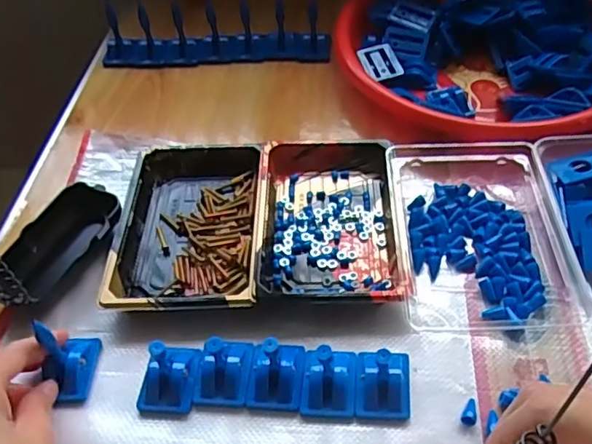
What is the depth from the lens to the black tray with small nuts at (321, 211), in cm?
45.3
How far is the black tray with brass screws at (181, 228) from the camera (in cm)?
45.5
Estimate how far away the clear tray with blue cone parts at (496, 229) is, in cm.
44.3
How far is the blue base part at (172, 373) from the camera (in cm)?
36.7
